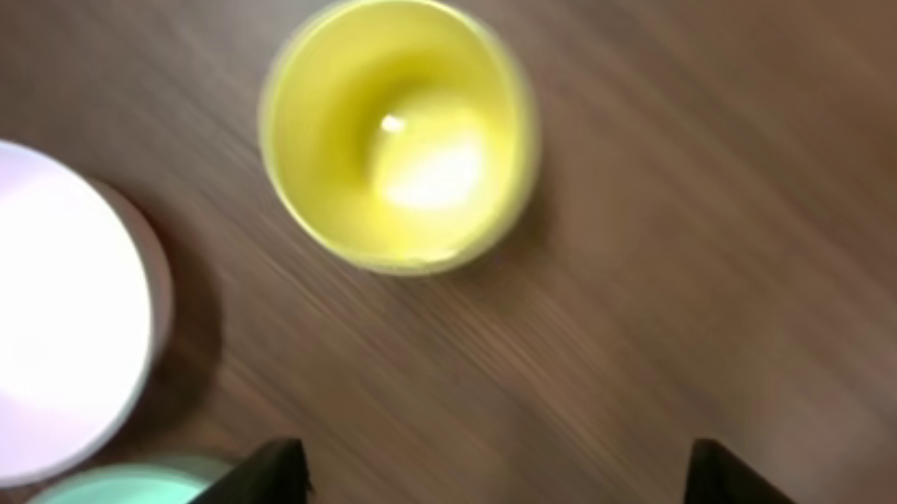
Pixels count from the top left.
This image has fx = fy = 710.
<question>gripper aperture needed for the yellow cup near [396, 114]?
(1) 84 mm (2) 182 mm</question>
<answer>(1) 84 mm</answer>
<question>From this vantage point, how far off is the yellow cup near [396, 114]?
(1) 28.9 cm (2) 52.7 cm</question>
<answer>(1) 28.9 cm</answer>
